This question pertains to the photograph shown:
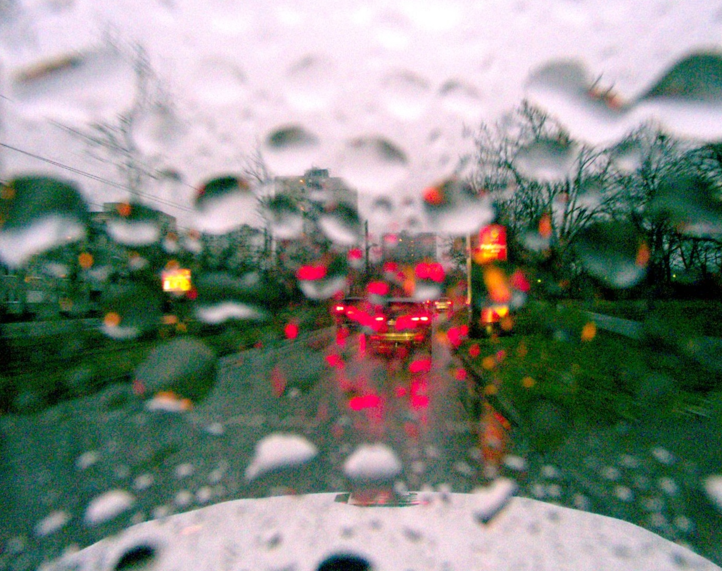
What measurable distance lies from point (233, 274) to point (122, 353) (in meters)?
58.5

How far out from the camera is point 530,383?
8.30 m

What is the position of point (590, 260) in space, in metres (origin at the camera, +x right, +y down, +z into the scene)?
(16.10, -1.70, 35.32)

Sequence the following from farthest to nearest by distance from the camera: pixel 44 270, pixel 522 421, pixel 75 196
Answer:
pixel 75 196 > pixel 44 270 > pixel 522 421

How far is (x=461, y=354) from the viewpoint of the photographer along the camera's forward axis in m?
13.0

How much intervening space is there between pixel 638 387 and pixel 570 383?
1.02 metres

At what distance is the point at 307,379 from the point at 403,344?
3.89 metres

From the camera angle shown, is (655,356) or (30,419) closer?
(30,419)

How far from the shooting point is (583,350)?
38.2ft

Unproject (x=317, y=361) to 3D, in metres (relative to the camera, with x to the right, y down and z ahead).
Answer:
(-1.11, 1.94, 13.16)

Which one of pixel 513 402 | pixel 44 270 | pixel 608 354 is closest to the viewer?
pixel 513 402

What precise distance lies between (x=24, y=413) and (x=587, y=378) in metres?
8.76

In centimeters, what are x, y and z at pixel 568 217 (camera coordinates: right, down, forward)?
(839, -269, 2044)

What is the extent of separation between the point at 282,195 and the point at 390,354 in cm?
1211

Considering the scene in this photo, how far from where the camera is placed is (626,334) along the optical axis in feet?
52.1

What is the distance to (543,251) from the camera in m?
21.6

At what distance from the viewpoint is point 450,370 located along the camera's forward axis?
12983 mm

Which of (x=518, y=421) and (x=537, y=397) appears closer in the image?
(x=518, y=421)

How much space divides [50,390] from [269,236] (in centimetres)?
1483

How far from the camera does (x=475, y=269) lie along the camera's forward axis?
18184 mm

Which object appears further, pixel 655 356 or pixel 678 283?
pixel 678 283

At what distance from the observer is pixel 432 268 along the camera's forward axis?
43.5 ft

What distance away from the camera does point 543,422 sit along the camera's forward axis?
20.7ft
